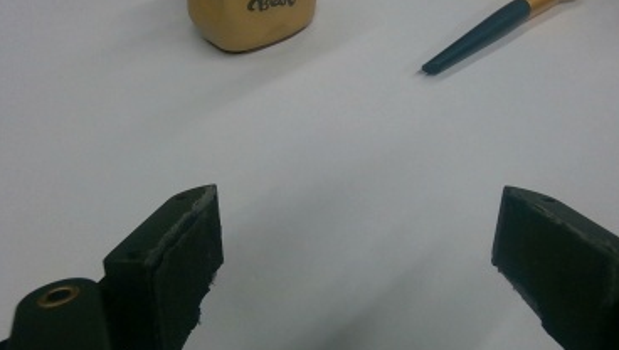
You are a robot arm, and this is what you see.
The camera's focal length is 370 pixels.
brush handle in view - yes
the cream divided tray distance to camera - can't see any cream divided tray
